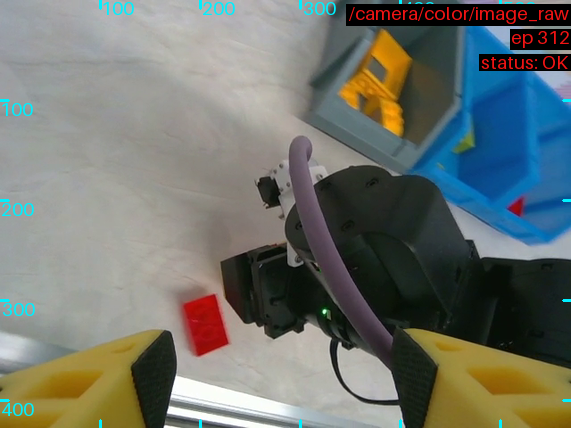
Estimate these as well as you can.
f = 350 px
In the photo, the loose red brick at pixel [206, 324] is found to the left of the gripper.
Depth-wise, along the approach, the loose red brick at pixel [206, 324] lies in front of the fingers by 16.8 cm.
